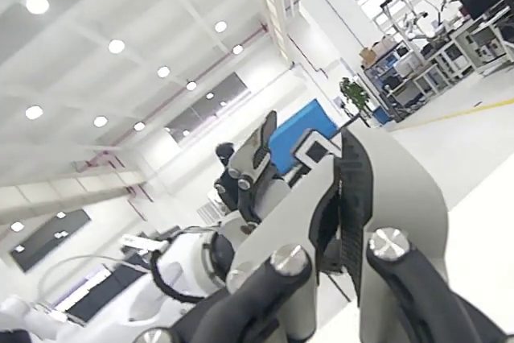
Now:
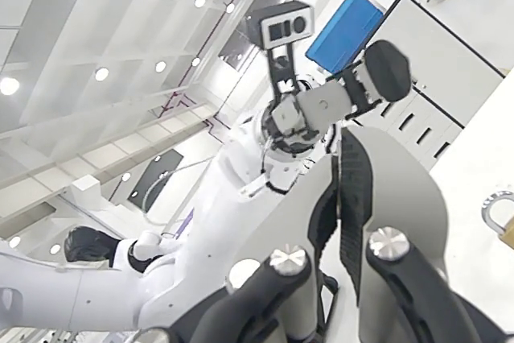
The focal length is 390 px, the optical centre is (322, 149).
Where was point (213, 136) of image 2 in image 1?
[132, 206]
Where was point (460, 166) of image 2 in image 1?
hidden
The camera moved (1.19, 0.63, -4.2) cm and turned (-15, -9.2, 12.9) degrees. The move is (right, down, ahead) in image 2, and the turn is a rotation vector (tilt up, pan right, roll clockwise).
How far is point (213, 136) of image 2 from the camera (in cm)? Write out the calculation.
In image 1: (132, 206)
Lens distortion: too large to triangulate
Estimated depth ≈ 538.4 cm
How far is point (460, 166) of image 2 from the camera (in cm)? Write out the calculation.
In image 1: hidden, so can't triangulate
Estimated depth ≈ 52.9 cm
